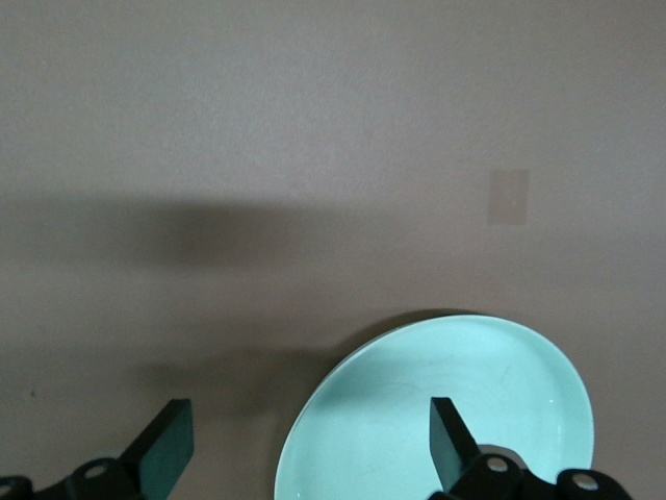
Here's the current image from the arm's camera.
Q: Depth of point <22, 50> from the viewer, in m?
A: 0.162 m
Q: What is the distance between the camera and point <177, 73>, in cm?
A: 17.4 cm
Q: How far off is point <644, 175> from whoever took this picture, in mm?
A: 228 mm
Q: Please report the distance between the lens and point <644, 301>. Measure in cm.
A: 24.4 cm
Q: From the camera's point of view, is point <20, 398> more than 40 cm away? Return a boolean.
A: False
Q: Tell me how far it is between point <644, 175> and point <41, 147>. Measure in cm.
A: 30.6 cm
